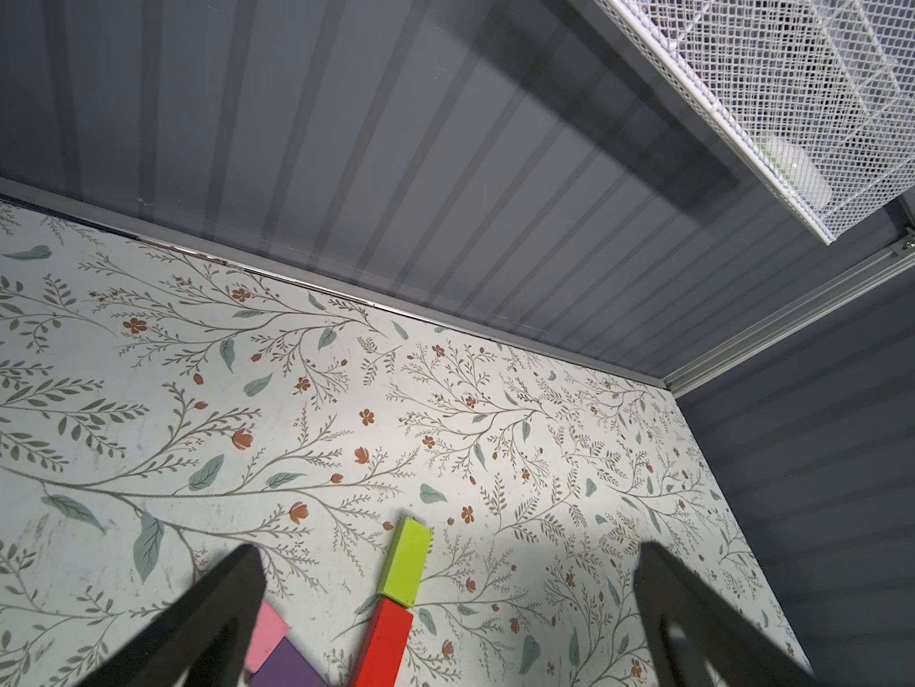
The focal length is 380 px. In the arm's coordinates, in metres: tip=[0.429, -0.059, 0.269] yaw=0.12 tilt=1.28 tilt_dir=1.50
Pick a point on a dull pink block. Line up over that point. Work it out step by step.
Dull pink block: pixel (269, 633)
Where the gripper would land: (245, 664)
Offset right in the image: about 0.008 m
Offset up in the image: about 0.014 m
Image right, in the arm's axes = (cos(yaw), sin(yaw)) = (cos(0.12), sin(0.12)) = (0.993, 0.120)
Image up, in the arm's axes = (-sin(yaw), cos(yaw)) = (-0.120, 0.993)
Move = offset right * image right + offset up * image up = 0.008 * (0.993, 0.120) + 0.014 * (-0.120, 0.993) = (0.006, 0.015) m
Goal = tip + move = (0.429, -0.059) + (0.006, 0.015) = (0.435, -0.044) m
Distance to move = sqrt(0.006^2 + 0.015^2) = 0.016 m
Lined up before moving (within 0.02 m)? 0.016 < 0.02, so yes
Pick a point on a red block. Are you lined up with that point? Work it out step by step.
Red block: pixel (391, 621)
Where the gripper would land: (245, 664)
Offset right in the image: about 0.095 m
Offset up in the image: about 0.028 m
Image right, in the arm's axes = (cos(yaw), sin(yaw)) = (cos(0.12), sin(0.12)) = (0.993, 0.120)
Image up, in the arm's axes = (-sin(yaw), cos(yaw)) = (-0.120, 0.993)
Move = offset right * image right + offset up * image up = 0.095 * (0.993, 0.120) + 0.028 * (-0.120, 0.993) = (0.091, 0.039) m
Goal = tip + move = (0.429, -0.059) + (0.091, 0.039) = (0.520, -0.020) m
Distance to move = sqrt(0.091^2 + 0.039^2) = 0.099 m
Lined up (within 0.02 m)? 0.099 >= 0.02, so no
